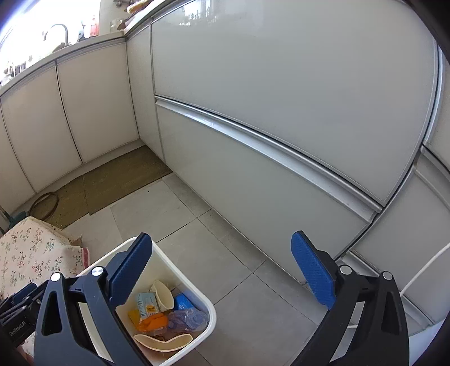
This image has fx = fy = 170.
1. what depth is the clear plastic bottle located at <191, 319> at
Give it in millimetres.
Approximately 315 mm.
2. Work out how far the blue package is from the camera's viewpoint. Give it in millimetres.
Approximately 382 mm.
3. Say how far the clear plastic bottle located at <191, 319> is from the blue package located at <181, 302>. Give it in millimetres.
Approximately 77 mm.
